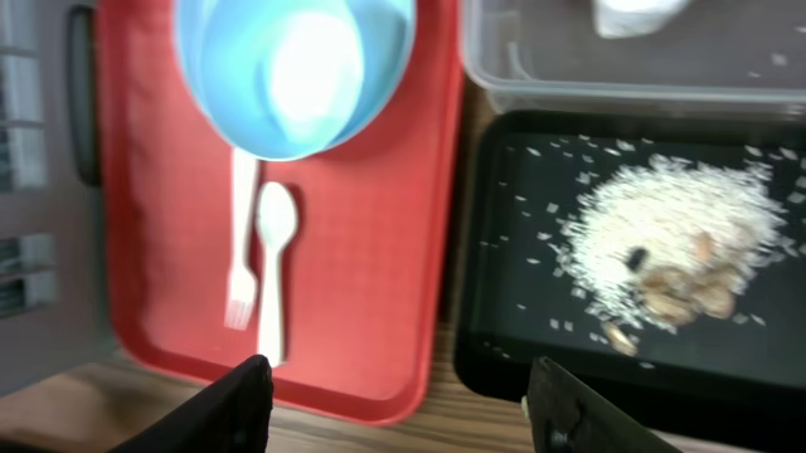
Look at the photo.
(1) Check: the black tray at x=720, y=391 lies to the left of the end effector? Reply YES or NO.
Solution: NO
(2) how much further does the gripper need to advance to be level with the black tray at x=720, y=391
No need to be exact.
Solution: around 13 cm
